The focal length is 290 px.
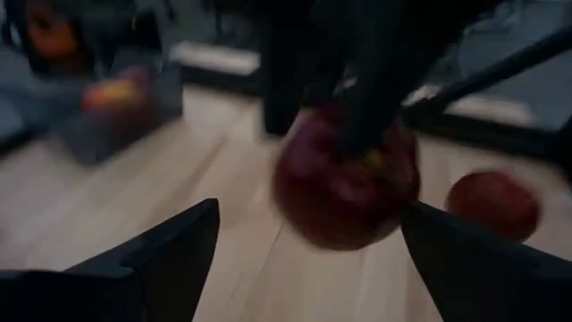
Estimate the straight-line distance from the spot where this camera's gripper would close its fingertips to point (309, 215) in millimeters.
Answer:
4

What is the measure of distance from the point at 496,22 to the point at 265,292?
2787 mm

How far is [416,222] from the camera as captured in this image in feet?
0.314

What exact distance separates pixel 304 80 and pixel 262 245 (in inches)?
8.08

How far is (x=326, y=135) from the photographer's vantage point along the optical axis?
109 mm

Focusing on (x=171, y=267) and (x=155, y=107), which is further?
(x=155, y=107)

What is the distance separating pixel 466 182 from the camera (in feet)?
0.921

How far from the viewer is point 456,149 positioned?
0.432 metres

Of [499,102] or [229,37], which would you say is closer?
[499,102]

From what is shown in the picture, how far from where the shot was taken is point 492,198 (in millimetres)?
255

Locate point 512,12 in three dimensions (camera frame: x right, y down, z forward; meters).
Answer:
(1.688, -1.133, 2.154)

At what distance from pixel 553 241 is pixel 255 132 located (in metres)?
0.391

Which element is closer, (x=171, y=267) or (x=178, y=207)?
(x=171, y=267)

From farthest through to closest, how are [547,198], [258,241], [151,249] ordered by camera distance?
[547,198]
[258,241]
[151,249]

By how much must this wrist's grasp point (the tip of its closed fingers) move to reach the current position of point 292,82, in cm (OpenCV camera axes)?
(-0.8, -5.7, 2.4)

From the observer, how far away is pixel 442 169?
15.66 inches

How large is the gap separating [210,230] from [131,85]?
0.376 m

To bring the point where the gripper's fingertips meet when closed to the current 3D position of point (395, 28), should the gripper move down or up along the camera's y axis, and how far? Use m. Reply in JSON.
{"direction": "up", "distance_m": 0.057}

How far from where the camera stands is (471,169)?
15.73 inches

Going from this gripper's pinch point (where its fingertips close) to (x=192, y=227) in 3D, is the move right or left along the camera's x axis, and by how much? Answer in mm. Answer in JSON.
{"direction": "left", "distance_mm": 37}

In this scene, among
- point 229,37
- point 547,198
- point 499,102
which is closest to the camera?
point 547,198

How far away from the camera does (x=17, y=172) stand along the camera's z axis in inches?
14.51

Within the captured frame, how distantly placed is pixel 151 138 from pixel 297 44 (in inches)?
14.39

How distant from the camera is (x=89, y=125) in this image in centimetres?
34.2

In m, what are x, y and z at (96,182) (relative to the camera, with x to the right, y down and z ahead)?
(-0.241, 0.024, 0.359)

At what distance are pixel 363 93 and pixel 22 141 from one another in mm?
507

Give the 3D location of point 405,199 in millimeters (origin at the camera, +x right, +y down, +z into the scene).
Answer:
(44, 13, 107)
